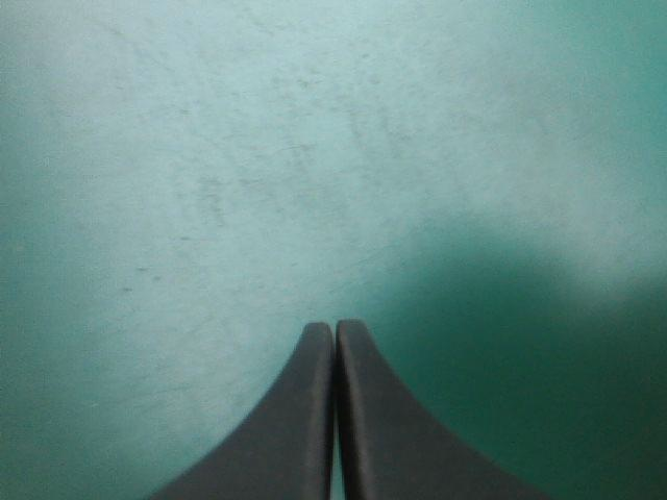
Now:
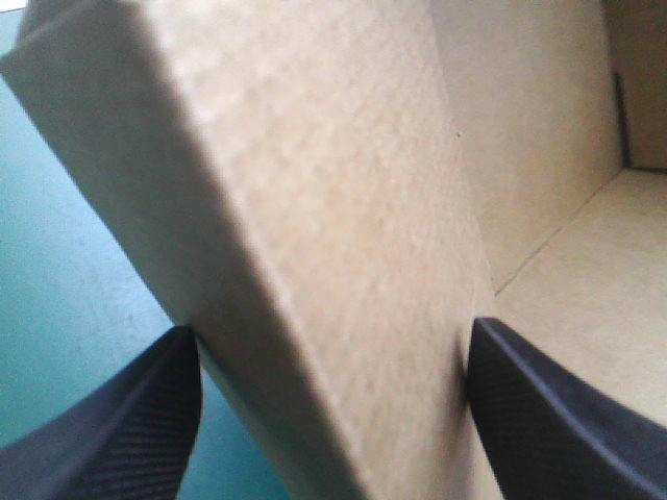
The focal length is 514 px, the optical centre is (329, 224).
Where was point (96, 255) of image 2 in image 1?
[211, 42]
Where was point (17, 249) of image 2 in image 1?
[134, 23]
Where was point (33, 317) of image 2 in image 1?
[152, 84]
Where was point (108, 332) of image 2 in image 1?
[225, 110]
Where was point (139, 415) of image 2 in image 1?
on the gripper
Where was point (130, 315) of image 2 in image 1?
[245, 98]
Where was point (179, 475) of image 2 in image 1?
on the gripper
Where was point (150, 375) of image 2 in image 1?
on the gripper
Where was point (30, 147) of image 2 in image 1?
out of view
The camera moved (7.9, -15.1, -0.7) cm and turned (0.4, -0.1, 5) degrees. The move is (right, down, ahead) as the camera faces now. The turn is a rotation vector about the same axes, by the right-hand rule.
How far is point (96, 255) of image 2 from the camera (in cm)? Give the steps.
In image 1: (211, 42)
Lens distortion: small
Without the rotation = (211, 42) rotated by (-0.4, 0.1, -5) degrees = (197, 57)
Shift in y = 57 - 255 = -198 px
Pixels from centre = 57 - 224 = -167 px
Depth = (focal length * move down - pixels from centre * move ahead) / shift = (514 * (-15.1) - (-167) * (-0.7)) / (-198) = (-7761.4 - 116.9) / (-198) = -7878.3 / (-198) = 39.8 cm
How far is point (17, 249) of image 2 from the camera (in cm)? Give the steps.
In image 1: (134, 23)
Lens distortion: small
Without the rotation = (134, 23) rotated by (-0.4, 0.1, -5) degrees = (119, 45)
Shift in y = 45 - 249 = -204 px
Pixels from centre = 45 - 224 = -179 px
Depth = (focal length * move down - pixels from centre * move ahead) / shift = (514 * (-15.1) - (-179) * (-0.7)) / (-204) = (-7761.4 - 125.3) / (-204) = -7886.7 / (-204) = 38.7 cm
